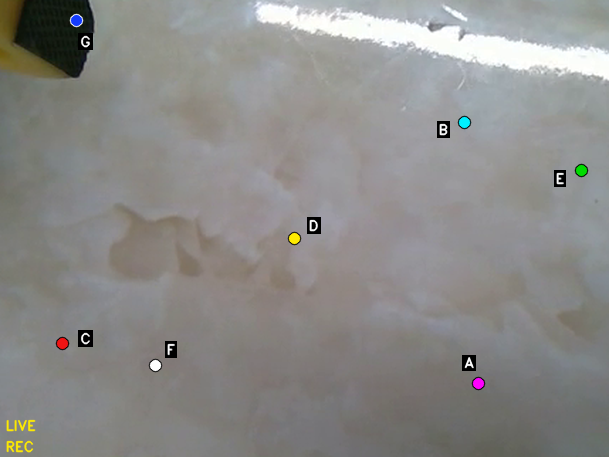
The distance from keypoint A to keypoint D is 8 centimeters.
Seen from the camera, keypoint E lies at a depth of 17 centimeters.
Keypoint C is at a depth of 22 centimeters.
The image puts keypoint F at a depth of 20 centimeters.
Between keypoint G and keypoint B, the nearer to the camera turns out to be keypoint G.
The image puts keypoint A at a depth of 16 centimeters.
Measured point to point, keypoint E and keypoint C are 19 centimeters apart.
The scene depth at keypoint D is 19 centimeters.
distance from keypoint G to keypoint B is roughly 12 centimeters
